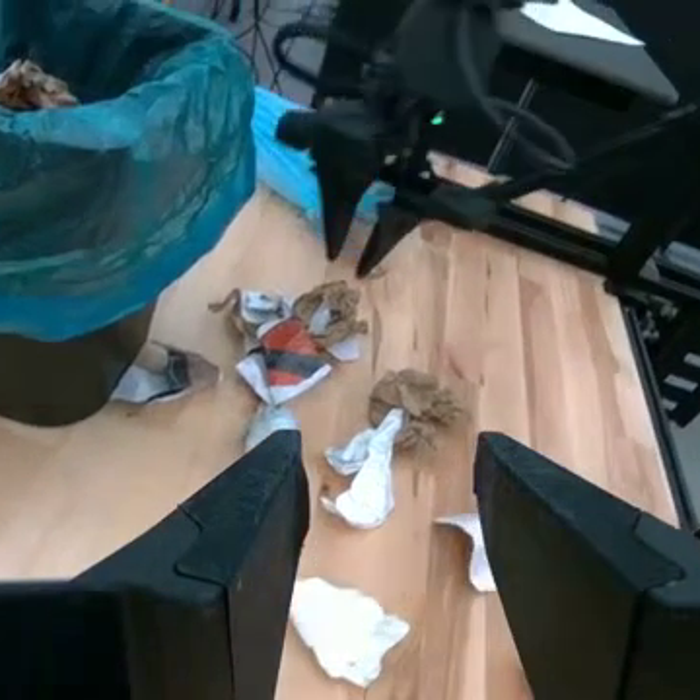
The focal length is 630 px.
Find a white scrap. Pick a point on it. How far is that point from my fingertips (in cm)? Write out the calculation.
Where the fingertips would meet: pixel (395, 467), depth ≈ 11.0 cm
White scrap: pixel (347, 629), depth ≈ 38.0 cm
Forward = object depth - fingertip depth = 38.0 - 11.0 = 27.0 cm
Right of the fingertips ≈ -0.4 cm
Down from the fingertips ≈ 14.5 cm
Total distance = sqrt(forward^2 + right^2 + down^2) = sqrt(27.0^2 + (-0.4)^2 + 14.5^2) = 30.6 cm
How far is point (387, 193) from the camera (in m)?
0.556
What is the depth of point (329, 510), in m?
0.451
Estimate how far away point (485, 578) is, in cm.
44.4
